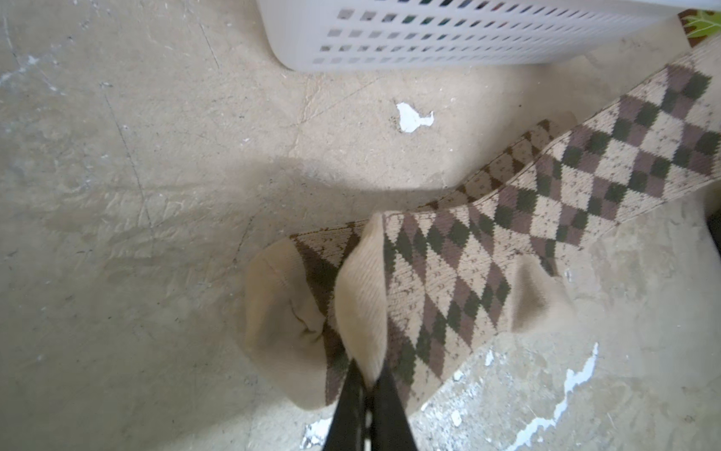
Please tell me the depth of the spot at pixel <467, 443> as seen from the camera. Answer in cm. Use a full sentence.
The spot at pixel <467, 443> is at a depth of 16.5 cm.
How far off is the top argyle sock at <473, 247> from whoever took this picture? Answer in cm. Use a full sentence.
From where the picture was taken, the top argyle sock at <473, 247> is about 17.4 cm away.
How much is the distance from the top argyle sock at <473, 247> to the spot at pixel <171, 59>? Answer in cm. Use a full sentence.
The vector from the top argyle sock at <473, 247> to the spot at pixel <171, 59> has a length of 19.3 cm.
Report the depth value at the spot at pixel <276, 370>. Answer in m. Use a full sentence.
The spot at pixel <276, 370> is at a depth of 0.133 m.
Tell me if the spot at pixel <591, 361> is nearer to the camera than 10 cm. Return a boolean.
False
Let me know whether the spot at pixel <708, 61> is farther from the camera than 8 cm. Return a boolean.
True
